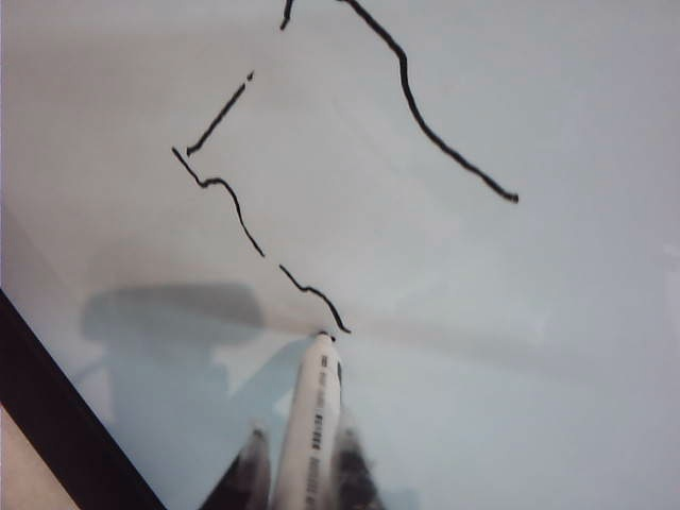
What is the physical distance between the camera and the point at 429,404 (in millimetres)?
175

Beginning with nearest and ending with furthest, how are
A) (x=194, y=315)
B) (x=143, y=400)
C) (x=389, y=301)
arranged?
(x=389, y=301)
(x=194, y=315)
(x=143, y=400)

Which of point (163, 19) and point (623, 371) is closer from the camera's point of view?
point (623, 371)

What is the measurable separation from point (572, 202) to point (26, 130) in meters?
0.254

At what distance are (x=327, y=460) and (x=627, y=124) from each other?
105 mm

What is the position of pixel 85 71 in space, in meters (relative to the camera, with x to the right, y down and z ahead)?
(-0.112, -0.078, 0.208)

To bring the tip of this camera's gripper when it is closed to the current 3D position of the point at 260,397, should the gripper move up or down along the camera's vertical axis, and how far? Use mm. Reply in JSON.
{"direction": "down", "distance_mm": 28}

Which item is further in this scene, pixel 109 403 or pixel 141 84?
pixel 109 403

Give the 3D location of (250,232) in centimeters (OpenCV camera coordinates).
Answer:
(-3.8, -0.8, 19.2)

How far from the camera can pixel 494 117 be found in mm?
134

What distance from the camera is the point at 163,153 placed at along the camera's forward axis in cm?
20.2

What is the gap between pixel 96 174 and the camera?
22.8 centimetres

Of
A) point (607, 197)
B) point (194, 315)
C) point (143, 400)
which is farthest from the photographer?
point (143, 400)

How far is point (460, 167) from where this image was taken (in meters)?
0.143

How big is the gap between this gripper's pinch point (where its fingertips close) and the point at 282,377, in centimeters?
11.5

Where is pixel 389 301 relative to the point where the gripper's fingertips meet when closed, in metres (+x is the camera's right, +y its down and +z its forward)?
(0.024, -0.020, 0.074)

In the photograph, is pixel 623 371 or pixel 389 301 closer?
pixel 623 371

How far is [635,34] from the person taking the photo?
4.44 inches

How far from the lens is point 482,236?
14.6 centimetres

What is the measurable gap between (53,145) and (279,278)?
14.0 centimetres

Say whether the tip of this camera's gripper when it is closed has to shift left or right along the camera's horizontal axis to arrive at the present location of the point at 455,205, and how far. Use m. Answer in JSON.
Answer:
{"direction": "right", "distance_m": 0.042}

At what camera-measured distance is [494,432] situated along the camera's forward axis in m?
0.165

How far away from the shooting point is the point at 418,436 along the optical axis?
0.182m

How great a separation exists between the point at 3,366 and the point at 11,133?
144mm

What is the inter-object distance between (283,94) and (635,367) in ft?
0.449

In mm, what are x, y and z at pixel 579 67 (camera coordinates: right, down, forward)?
(58, -46, 120)

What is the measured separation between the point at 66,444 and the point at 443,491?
9.16 inches
